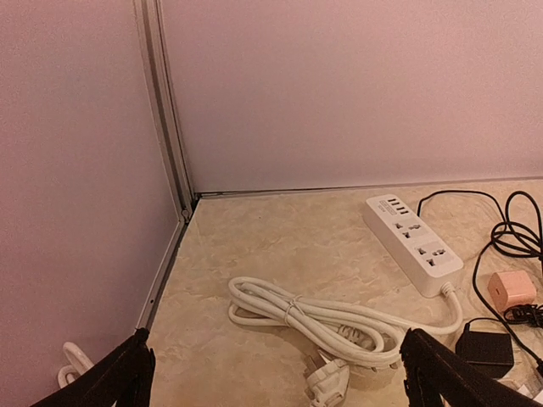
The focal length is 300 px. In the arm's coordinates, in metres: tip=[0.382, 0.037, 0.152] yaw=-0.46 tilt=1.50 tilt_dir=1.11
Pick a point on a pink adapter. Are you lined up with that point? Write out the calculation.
Pink adapter: at (512, 288)
Where the gripper would land if lowered straight down: below the image
Error right in the image ~ 0.233 m
Error up in the image ~ 0.095 m
Image right, in the arm's axes = (cos(yaw), sin(yaw)) = (cos(-0.46), sin(-0.46)) = (0.896, -0.444)
Image up, in the arm's axes = (-sin(yaw), cos(yaw)) = (0.444, 0.896)
Move = error right * image right + error up * image up = 0.233 * (0.896, -0.444) + 0.095 * (0.444, 0.896) = (0.251, -0.018) m
Goal = tip + move = (0.382, 0.037) + (0.251, -0.018) = (0.633, 0.019) m
Length of the move = sqrt(0.251**2 + (-0.018)**2) = 0.252 m
Lined up (within 0.02 m)? 0.252 >= 0.02, so no
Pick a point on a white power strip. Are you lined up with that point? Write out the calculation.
White power strip: at (425, 258)
Where the gripper would land if lowered straight down: below the image
Error right in the image ~ 0.151 m
Error up in the image ~ 0.157 m
Image right, in the arm's axes = (cos(yaw), sin(yaw)) = (cos(-0.46), sin(-0.46)) = (0.896, -0.444)
Image up, in the arm's axes = (-sin(yaw), cos(yaw)) = (0.444, 0.896)
Move = error right * image right + error up * image up = 0.151 * (0.896, -0.444) + 0.157 * (0.444, 0.896) = (0.205, 0.074) m
Goal = tip + move = (0.382, 0.037) + (0.205, 0.074) = (0.587, 0.111) m
Length of the move = sqrt(0.205**2 + 0.074**2) = 0.218 m
Lined up (within 0.02 m)? 0.218 >= 0.02, so no
